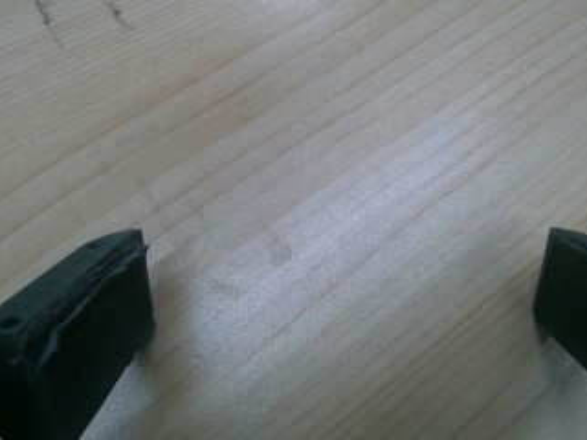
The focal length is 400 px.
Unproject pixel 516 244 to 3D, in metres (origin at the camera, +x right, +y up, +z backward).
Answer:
(0.059, -0.007, -0.105)

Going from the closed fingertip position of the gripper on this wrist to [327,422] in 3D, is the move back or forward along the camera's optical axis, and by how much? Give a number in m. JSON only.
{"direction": "back", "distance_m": 0.023}

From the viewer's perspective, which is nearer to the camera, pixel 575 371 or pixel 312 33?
pixel 575 371

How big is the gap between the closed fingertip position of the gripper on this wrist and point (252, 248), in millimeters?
24

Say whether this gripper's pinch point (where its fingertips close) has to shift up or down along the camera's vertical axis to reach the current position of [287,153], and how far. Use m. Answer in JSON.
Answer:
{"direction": "up", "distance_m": 0.027}

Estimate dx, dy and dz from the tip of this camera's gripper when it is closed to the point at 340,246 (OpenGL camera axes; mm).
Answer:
(1, 1, 8)

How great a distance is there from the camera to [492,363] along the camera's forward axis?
0.094 meters

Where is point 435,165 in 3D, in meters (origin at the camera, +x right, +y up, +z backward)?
(0.041, 0.016, -0.114)

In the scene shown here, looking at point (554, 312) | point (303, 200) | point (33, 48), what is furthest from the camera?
point (33, 48)

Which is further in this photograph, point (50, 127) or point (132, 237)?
point (50, 127)

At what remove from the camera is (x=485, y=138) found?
11.7 centimetres

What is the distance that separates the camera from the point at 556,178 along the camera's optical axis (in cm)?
11.2

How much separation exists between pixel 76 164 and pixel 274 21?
7.8cm

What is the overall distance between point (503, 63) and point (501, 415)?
104mm

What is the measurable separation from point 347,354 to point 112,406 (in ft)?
0.184

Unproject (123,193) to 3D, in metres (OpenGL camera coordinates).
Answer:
(-0.047, 0.007, -0.112)

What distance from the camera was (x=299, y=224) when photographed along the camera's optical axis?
108 mm

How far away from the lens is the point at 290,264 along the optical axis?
0.104m

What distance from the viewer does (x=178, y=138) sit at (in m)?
0.118

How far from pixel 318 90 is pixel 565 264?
8.2cm

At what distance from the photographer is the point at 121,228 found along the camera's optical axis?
4.25 inches

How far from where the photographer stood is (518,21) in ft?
0.435

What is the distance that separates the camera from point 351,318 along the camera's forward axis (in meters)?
0.099

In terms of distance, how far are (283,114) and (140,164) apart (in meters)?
0.044

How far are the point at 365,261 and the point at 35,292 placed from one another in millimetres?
72

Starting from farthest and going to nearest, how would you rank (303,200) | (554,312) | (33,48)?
(33,48) → (303,200) → (554,312)

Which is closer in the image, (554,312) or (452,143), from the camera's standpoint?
(554,312)
